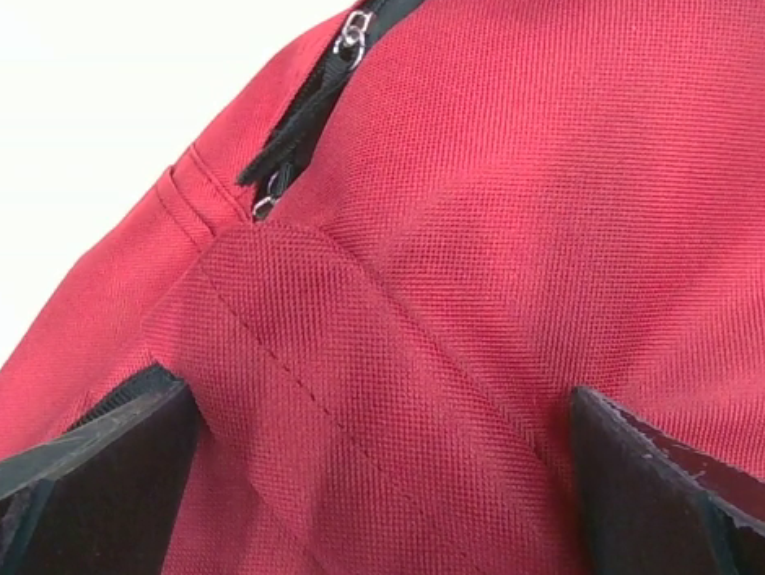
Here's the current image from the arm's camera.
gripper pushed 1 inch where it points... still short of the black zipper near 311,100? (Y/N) Y
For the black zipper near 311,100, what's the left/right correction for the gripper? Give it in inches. left: 0.7 inches
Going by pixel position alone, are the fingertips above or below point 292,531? above
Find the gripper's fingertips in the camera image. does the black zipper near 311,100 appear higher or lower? higher
